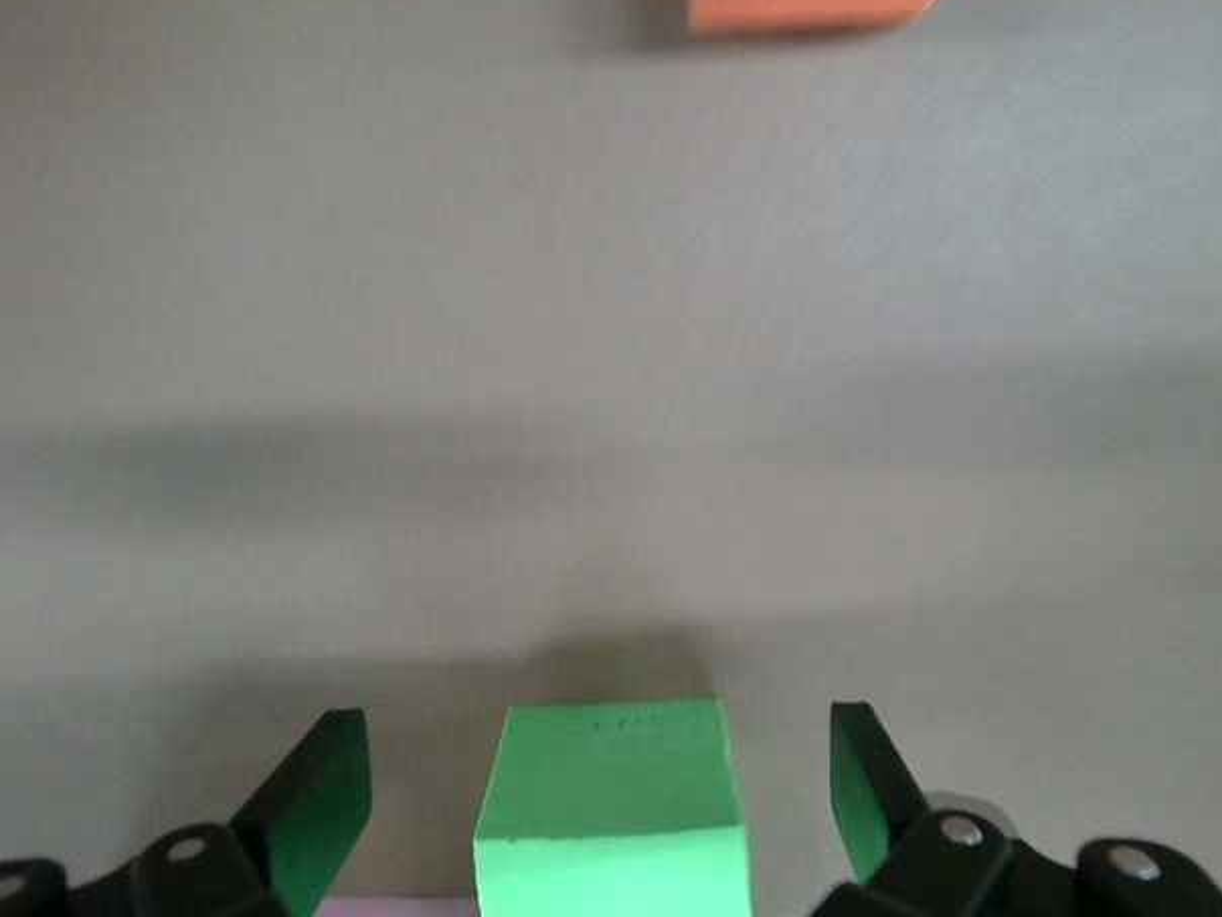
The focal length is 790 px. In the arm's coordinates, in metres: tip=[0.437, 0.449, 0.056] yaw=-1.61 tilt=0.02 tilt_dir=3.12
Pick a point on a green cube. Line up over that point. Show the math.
Green cube: at (605, 808)
Spot straight below the gripper: (611, 616)
Gap right in the picture ≈ 0.000 m
Gap up in the picture ≈ -0.024 m
Picture right, in the arm's axes = (cos(yaw), sin(yaw)) = (cos(-1.61), sin(-1.61)) = (-0.039, -0.999)
Picture up, in the arm's axes = (-sin(yaw), cos(yaw)) = (0.999, -0.039)
Move = gap right × picture right + gap up × picture up = 0.000 × (-0.039, -0.999) + (-0.024) × (0.999, -0.039) = (-0.024, 0.001) m
Goal = tip + move = (0.437, 0.449) + (-0.024, 0.001) = (0.413, 0.450) m
Distance to move = √((-0.024)² + 0.001²) = 0.024 m
Already lined up (within 0.02 m)? 0.024 ≥ 0.02, so no
